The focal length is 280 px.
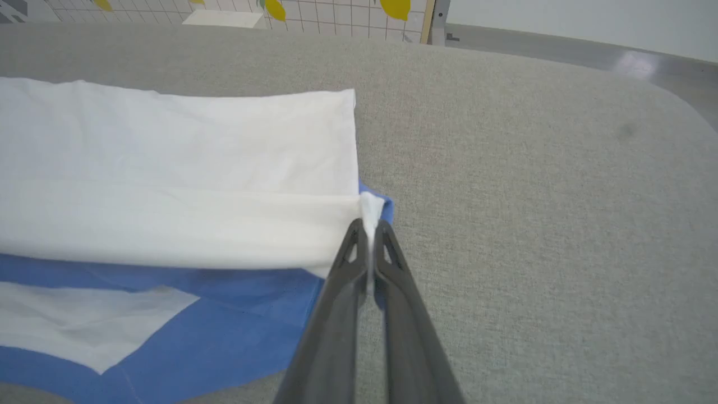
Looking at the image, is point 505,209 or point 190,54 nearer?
point 505,209

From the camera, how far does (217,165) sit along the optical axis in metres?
0.188

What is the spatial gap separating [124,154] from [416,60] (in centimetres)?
27.7

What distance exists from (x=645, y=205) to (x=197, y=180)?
0.320m

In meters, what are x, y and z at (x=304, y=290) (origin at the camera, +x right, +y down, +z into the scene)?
(-0.030, 0.048, 0.151)

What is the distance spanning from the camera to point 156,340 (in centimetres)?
14.8

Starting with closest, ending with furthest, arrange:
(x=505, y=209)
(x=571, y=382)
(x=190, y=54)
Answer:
(x=571, y=382) < (x=505, y=209) < (x=190, y=54)

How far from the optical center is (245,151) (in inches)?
7.63

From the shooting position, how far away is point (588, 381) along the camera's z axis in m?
0.135

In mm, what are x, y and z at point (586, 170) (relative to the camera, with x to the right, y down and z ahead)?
(175, -24, 209)

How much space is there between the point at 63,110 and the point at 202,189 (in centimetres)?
15.3

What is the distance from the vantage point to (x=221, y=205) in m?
0.162

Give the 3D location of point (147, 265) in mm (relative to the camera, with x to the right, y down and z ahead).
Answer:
(-115, 35, 147)

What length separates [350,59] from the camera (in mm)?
292

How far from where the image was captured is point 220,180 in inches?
7.04

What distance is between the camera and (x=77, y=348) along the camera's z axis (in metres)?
0.143

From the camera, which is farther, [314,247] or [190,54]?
[190,54]

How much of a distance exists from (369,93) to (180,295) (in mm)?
217

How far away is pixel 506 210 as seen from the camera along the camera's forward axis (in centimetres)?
18.7

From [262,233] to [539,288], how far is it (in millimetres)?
162

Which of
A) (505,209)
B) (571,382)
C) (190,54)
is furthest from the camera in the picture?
(190,54)

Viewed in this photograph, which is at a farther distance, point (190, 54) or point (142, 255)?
point (190, 54)

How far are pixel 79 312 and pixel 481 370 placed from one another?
226 mm
